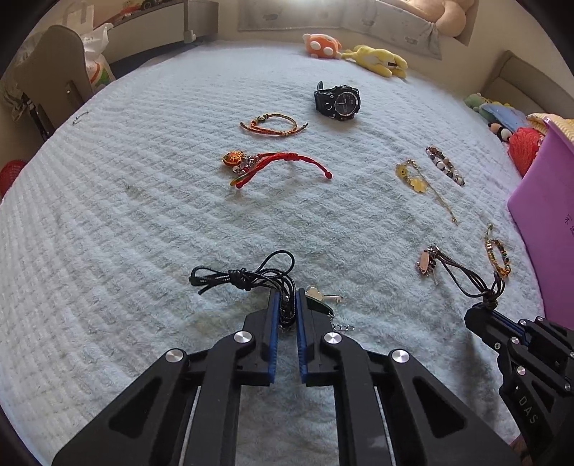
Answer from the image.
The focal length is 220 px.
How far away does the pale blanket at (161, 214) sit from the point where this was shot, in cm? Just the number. 15.3
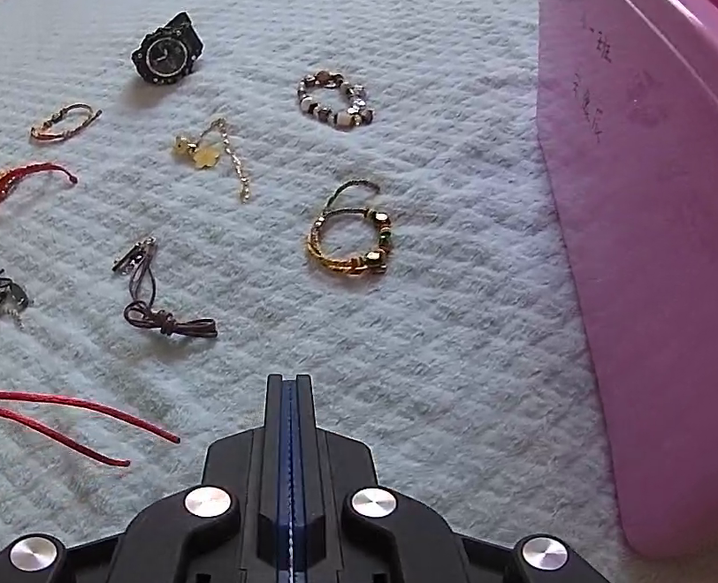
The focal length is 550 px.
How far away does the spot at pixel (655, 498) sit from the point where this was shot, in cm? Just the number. 16.8
